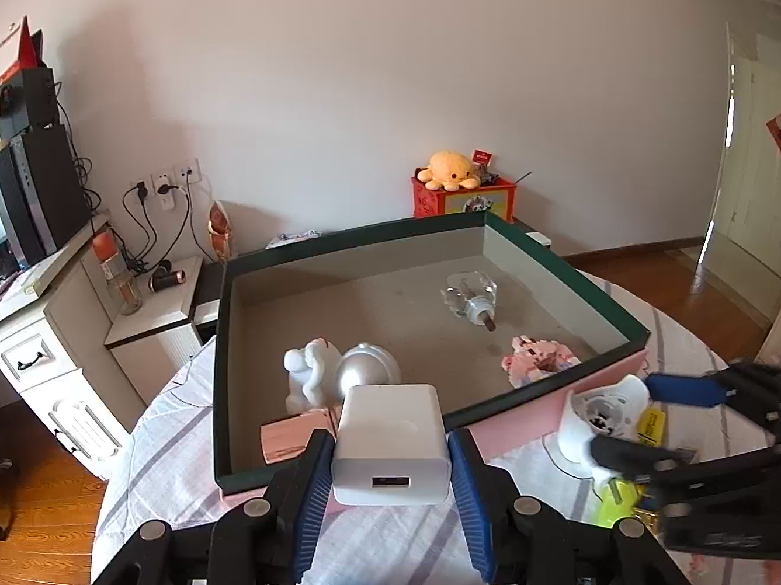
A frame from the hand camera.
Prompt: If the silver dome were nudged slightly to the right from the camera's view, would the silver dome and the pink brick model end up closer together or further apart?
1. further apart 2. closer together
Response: 2.

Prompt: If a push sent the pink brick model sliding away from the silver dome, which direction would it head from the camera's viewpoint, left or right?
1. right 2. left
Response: 1.

